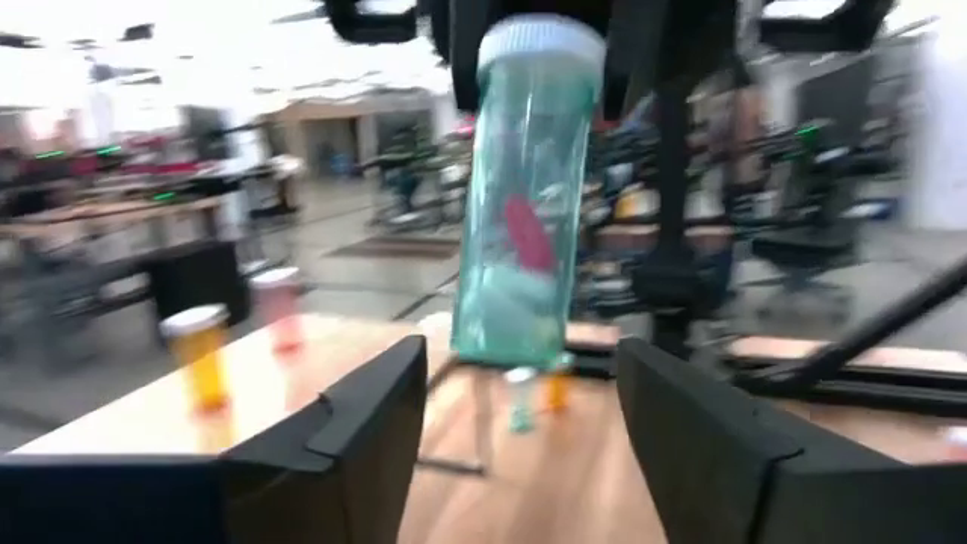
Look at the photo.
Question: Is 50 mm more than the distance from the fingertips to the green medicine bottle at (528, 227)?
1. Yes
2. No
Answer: 1. Yes

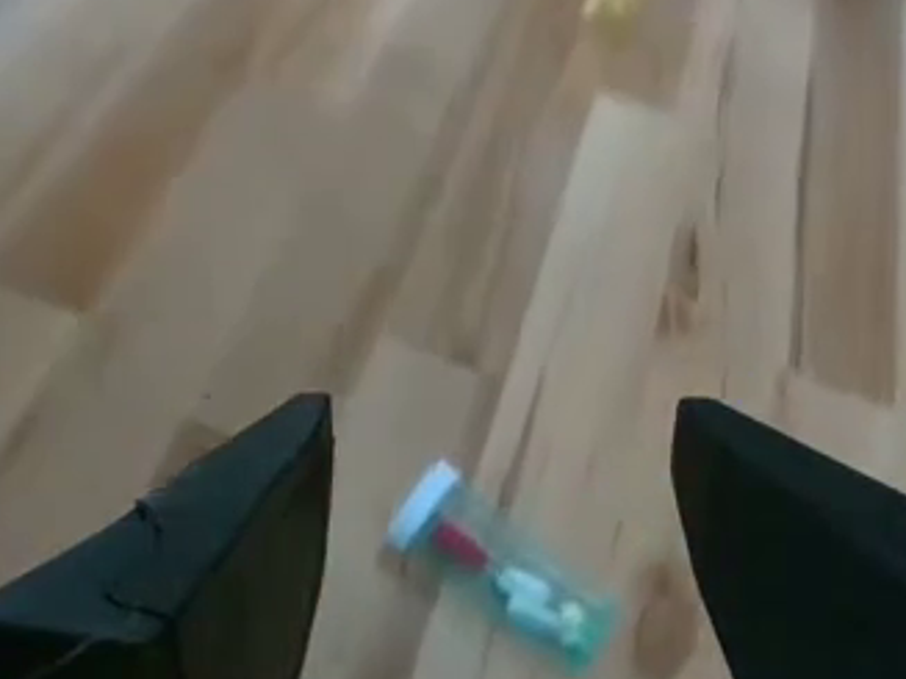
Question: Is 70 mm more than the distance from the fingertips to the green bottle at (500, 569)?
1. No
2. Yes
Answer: 1. No

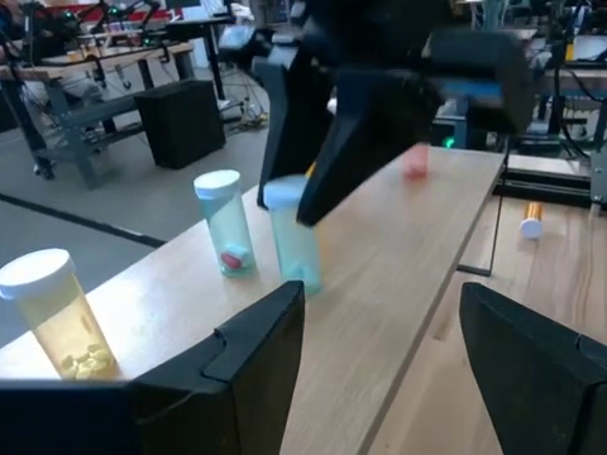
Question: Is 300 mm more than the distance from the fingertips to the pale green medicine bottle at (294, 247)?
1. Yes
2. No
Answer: 1. Yes

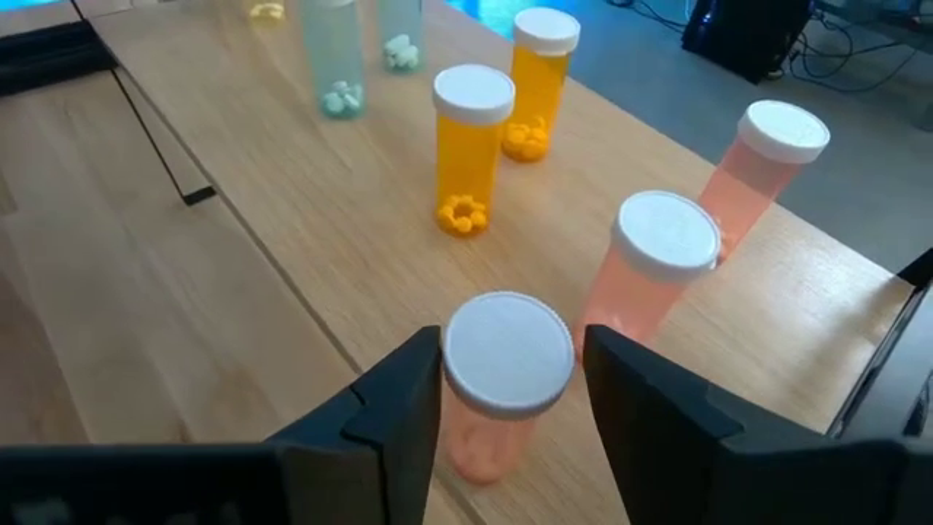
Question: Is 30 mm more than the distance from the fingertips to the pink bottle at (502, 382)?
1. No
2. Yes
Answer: 2. Yes

